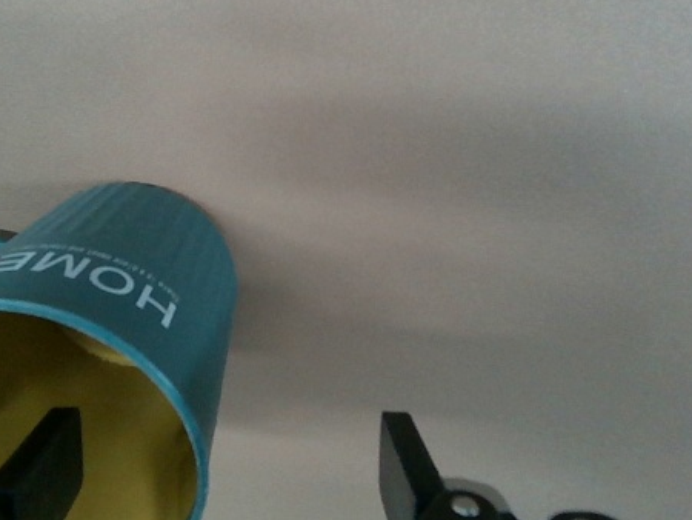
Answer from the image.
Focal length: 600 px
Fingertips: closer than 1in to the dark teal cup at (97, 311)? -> No.
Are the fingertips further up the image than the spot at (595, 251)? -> No.
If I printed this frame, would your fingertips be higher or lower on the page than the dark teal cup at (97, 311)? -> Lower.
